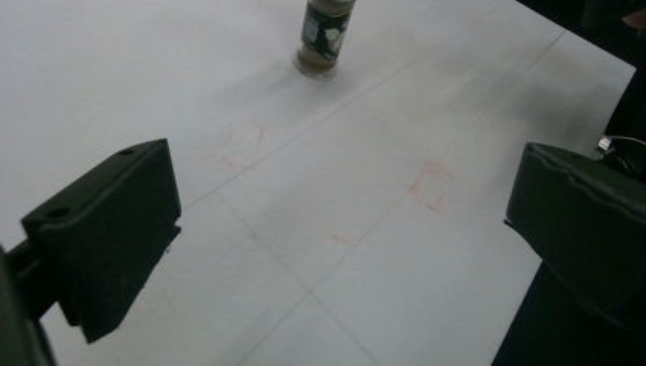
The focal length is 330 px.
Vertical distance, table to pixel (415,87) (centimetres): 0.0
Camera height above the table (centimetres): 20.1
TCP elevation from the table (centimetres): 11.6
